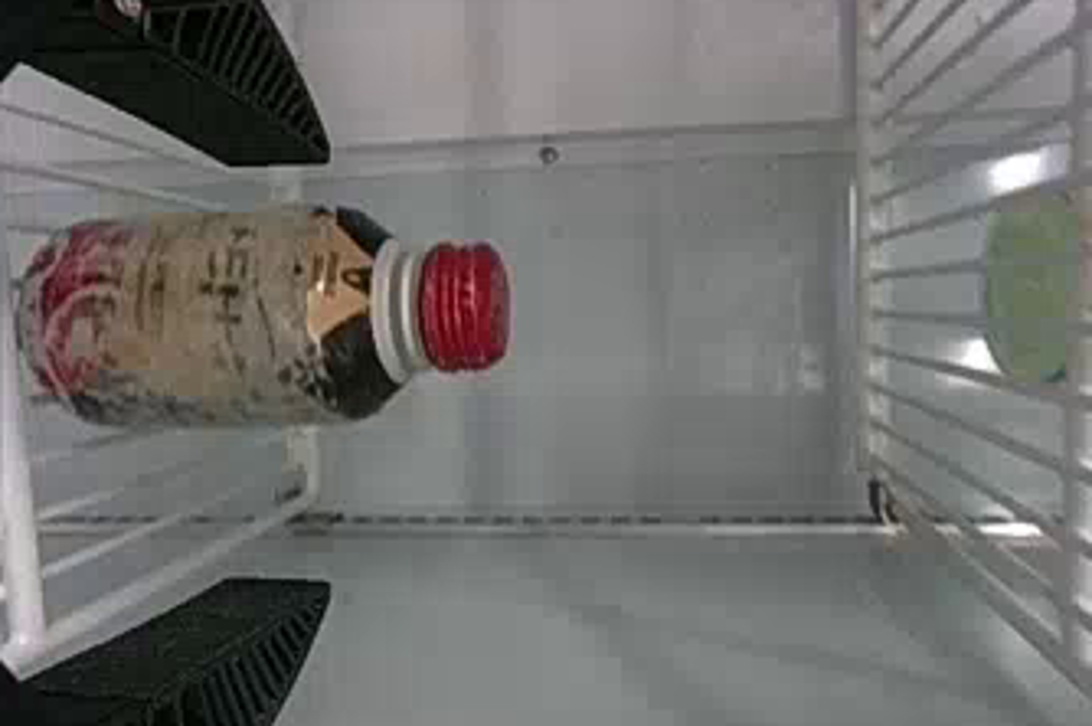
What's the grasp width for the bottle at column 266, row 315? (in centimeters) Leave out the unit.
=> 5.8
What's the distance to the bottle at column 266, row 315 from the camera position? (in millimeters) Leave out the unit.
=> 184
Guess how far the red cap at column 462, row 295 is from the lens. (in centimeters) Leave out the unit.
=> 19.3
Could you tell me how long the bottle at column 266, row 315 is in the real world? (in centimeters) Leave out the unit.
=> 13.4
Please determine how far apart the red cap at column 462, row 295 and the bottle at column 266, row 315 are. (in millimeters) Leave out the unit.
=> 51
